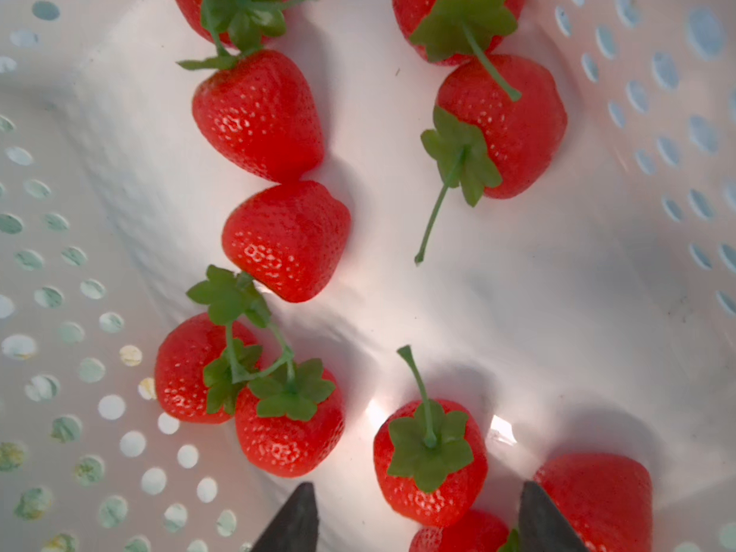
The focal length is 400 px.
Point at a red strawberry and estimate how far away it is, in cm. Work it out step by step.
Position in the image: (287, 229)
Edges: (257, 279), (324, 186)
Apparent size = √((324 - 257)² + (279 - 186)²) = 115 px
Real size ≈ 4.1 cm
Distance = focal length · real size / apparent size = 400 · 4.1 / 115 = 14.3 cm
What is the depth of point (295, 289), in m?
0.142
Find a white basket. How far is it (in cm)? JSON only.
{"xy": [581, 313], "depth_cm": 14.7}
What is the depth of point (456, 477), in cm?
13.1
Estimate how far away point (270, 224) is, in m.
0.136
